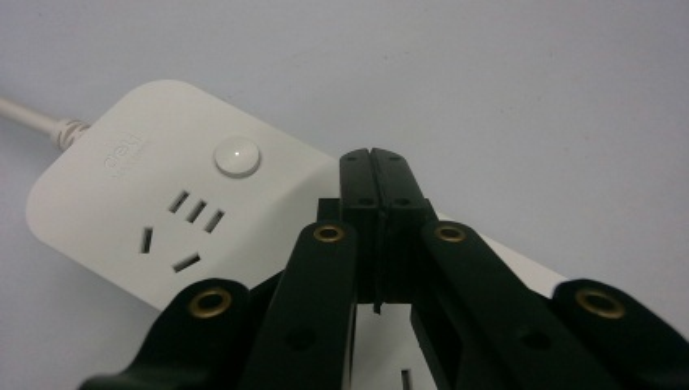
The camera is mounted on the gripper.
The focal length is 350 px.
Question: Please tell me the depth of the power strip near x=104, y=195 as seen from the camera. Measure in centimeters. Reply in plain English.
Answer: The distance between the lens and the power strip near x=104, y=195 is 11 cm.

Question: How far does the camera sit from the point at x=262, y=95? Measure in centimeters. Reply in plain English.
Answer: Looking through the camera, the point at x=262, y=95 is about 17 cm away.

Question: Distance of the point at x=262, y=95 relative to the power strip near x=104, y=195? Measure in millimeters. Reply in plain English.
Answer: The direct distance between the power strip near x=104, y=195 and the point at x=262, y=95 works out to 86 mm.

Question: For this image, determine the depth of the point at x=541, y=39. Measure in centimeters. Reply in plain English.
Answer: In camera coordinates, the point at x=541, y=39 has a depth of 21 cm.

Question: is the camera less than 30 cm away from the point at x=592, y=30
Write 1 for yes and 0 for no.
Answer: 1

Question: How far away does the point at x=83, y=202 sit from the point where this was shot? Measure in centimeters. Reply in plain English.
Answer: The range from the camera to the point at x=83, y=202 is 10 cm.

